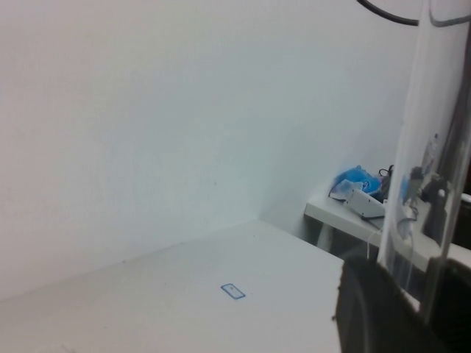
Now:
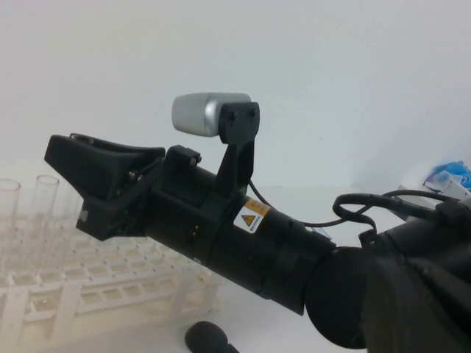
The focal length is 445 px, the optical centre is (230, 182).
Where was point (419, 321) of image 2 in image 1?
on the gripper
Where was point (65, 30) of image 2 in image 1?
out of view
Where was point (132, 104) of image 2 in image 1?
out of view
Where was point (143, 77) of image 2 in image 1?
out of view
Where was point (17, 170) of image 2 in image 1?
out of view
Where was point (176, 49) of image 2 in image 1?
out of view
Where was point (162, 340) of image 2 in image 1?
out of view
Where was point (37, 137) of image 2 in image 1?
out of view
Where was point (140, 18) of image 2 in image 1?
out of view
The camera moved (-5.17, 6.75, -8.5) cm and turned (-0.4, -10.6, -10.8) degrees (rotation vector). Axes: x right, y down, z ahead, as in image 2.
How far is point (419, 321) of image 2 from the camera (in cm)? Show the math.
Match in image 1: it moves with the camera, so can't triangulate
Depth ≈ 8.0 cm
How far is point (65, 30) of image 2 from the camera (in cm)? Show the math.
Match in image 1: out of view, so can't triangulate
Depth ≈ 44.6 cm
